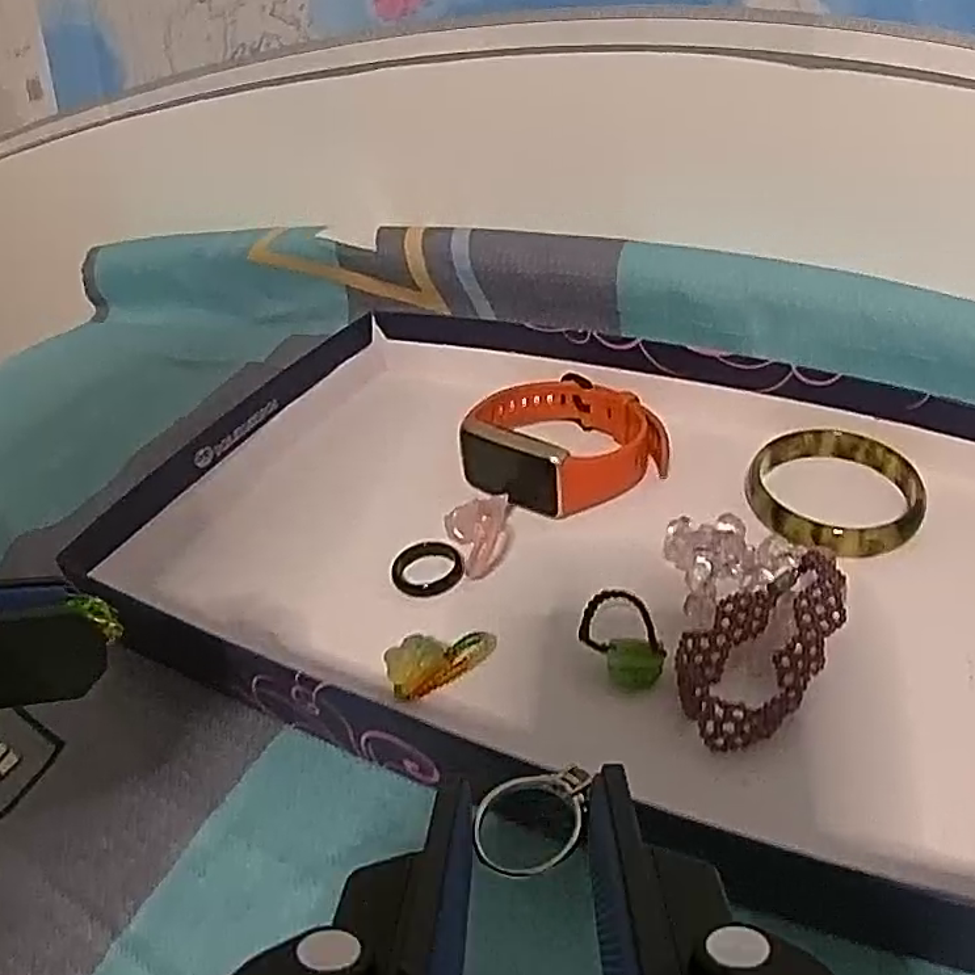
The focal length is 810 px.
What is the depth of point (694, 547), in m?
0.240
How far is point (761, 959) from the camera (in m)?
0.075
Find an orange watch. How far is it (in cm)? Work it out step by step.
Pixel: (545, 478)
Edges: (463, 469), (661, 423)
Apparent span = √((661 - 463)² + (469 - 423)²) = 203 px
True span ≈ 7.0 cm
Depth = focal length × true span / apparent span = 810 × 7.0 / 203 = 27.9 cm
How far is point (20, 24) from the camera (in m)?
0.422
